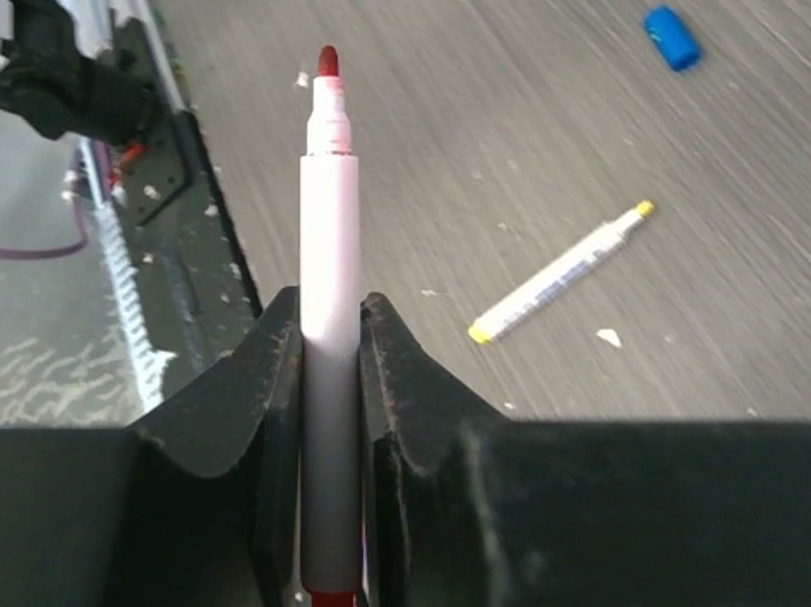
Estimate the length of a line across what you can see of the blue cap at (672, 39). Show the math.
Real size ≈ 3.2 cm
Edge pixels: (653, 11), (690, 65)
Size in the image = √((690 − 653)² + (65 − 11)²) = 65 px
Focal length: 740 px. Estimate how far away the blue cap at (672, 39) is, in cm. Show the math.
Depth = focal length × real size / size in the image = 740 × 3.2 / 65 = 36.4 cm
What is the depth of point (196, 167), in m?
0.577
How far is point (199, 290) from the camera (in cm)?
54.7
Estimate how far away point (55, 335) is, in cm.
65.3
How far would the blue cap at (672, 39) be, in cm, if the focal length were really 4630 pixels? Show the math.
Depth = focal length × real size / size in the image = 4630 × 3.2 / 65 = 227.9 cm
